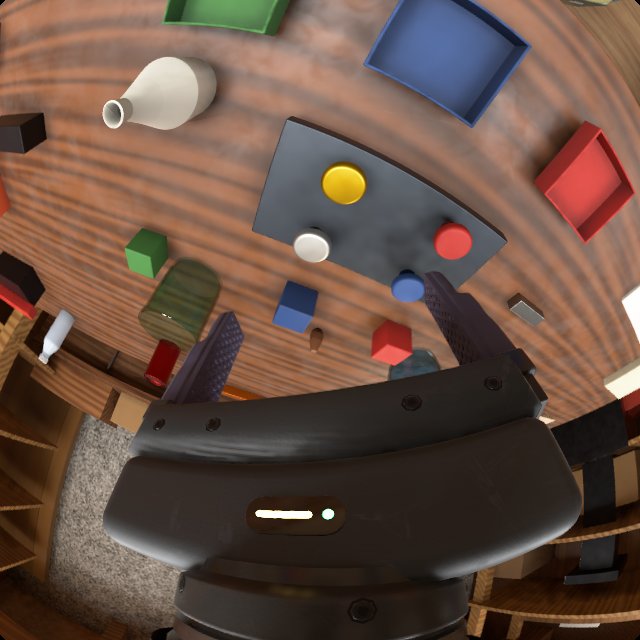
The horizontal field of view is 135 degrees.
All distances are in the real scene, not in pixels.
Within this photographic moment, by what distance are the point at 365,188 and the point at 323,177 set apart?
0.120 ft

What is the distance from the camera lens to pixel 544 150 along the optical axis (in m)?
0.168

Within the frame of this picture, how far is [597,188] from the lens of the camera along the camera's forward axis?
0.159 metres

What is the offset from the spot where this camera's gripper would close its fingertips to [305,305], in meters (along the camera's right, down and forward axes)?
(-0.025, -0.013, 0.227)

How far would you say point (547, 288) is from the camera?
305 mm

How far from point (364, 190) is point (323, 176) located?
0.120 ft

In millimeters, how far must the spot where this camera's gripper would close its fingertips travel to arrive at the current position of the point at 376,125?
187

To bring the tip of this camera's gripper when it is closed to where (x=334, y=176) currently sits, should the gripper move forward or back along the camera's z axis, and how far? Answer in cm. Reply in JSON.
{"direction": "forward", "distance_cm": 5.0}

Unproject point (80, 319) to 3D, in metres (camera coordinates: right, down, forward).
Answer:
(-0.833, -0.002, 0.682)

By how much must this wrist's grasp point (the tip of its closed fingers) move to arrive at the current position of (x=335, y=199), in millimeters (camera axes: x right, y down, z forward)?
(9, -98, 68)

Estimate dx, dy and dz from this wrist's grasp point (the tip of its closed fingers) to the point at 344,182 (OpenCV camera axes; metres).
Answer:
(0.016, -0.107, 0.053)

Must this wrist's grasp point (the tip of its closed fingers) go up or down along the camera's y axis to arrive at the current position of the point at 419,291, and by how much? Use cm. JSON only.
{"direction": "up", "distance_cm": 2.5}

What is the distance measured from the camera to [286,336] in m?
0.521

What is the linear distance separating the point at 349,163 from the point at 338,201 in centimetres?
3.6

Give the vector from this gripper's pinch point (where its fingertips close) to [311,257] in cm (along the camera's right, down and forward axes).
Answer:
(-1.4, -5.8, 12.7)

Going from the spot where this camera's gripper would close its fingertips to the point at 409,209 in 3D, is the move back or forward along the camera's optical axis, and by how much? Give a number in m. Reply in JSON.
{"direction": "forward", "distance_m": 0.090}

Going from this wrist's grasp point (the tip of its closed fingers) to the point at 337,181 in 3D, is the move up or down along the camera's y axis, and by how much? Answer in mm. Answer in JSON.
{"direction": "up", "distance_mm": 108}

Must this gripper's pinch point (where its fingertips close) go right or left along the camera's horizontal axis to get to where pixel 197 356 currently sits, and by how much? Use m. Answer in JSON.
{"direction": "left", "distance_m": 0.063}

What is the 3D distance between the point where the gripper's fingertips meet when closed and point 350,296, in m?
0.254

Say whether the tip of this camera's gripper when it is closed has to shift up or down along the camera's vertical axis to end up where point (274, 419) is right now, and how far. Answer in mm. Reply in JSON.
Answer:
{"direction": "down", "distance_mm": 32}
